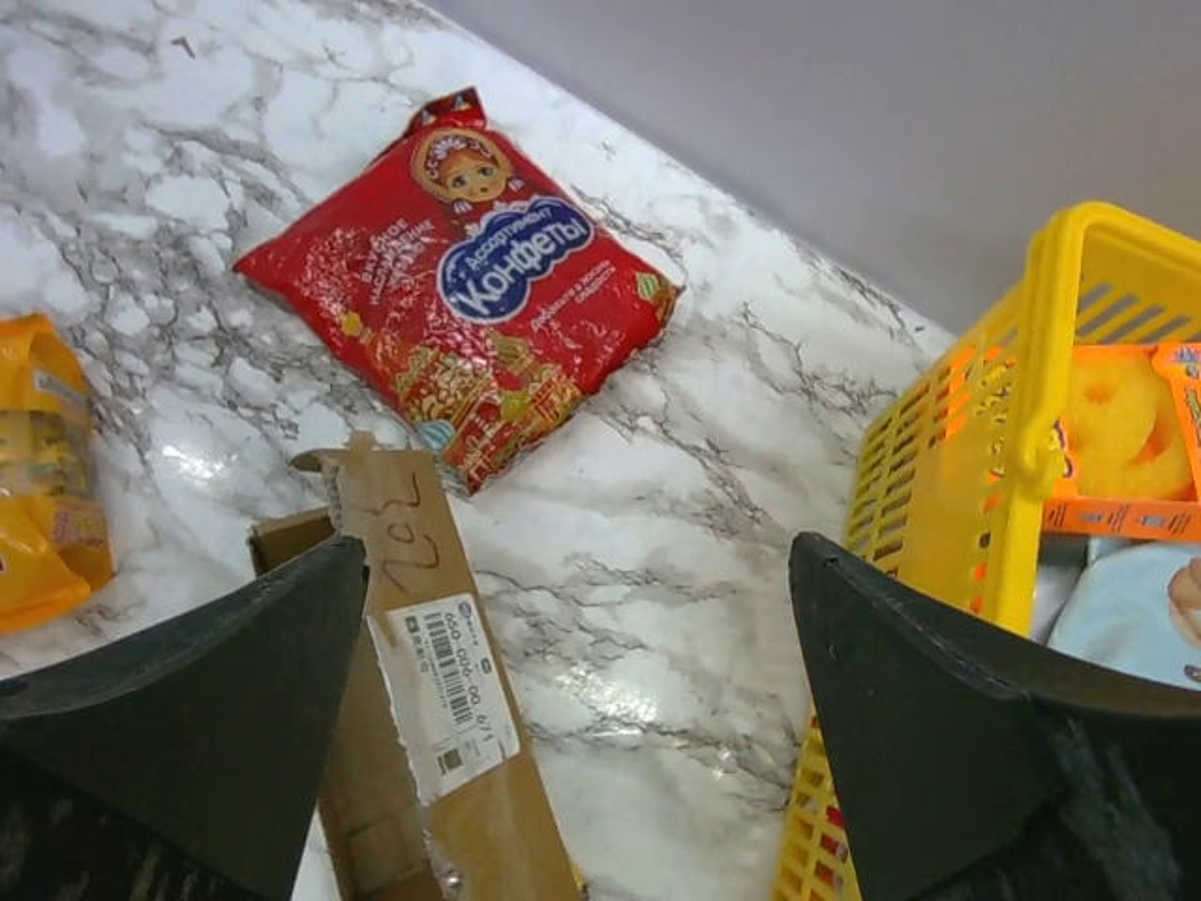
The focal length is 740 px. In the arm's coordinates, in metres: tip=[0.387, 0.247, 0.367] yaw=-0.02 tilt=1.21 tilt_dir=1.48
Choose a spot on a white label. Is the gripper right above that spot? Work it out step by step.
White label: pixel (470, 727)
Spot straight below the gripper: (499, 659)
Offset right in the image: about -0.017 m
Offset up in the image: about -0.037 m
Image right, in the arm's axes = (cos(yaw), sin(yaw)) = (cos(-0.02), sin(-0.02)) = (1.000, -0.020)
Image up, in the arm's axes = (-sin(yaw), cos(yaw)) = (0.020, 1.000)
Move = offset right * image right + offset up * image up = -0.017 * (1.000, -0.020) + (-0.037) * (0.020, 1.000) = (-0.018, -0.037) m
New position = tip + move = (0.387, 0.247) + (-0.018, -0.037) = (0.369, 0.210) m
Distance to move = sqrt((-0.018)^2 + (-0.037)^2) = 0.041 m
Lined up (within 0.02 m)? 0.041 >= 0.02, so no
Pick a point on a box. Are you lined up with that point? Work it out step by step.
Box: pixel (436, 806)
Spot straight below the gripper: (499, 659)
Offset right in the image: about -0.029 m
Offset up in the image: about -0.065 m
Image right, in the arm's axes = (cos(yaw), sin(yaw)) = (cos(-0.02), sin(-0.02)) = (1.000, -0.020)
Image up, in the arm's axes = (-sin(yaw), cos(yaw)) = (0.020, 1.000)
Move = offset right * image right + offset up * image up = -0.029 * (1.000, -0.020) + (-0.065) * (0.020, 1.000) = (-0.030, -0.064) m
New position = tip + move = (0.387, 0.247) + (-0.030, -0.064) = (0.357, 0.183) m
Distance to move = sqrt((-0.030)^2 + (-0.064)^2) = 0.071 m
Lined up (within 0.02 m)? 0.071 >= 0.02, so no
